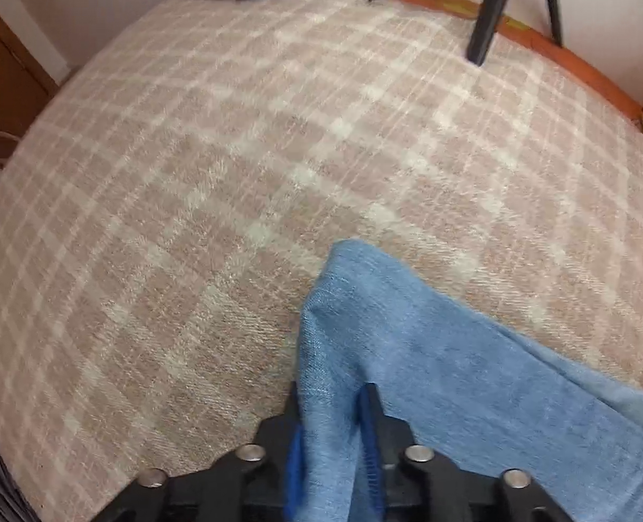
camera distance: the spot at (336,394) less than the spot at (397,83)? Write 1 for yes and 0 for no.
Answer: 1
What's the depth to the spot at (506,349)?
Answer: Roughly 12.5 centimeters
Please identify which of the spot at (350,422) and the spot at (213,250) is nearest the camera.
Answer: The spot at (350,422)
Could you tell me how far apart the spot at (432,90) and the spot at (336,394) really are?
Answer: Roughly 19.9 centimeters
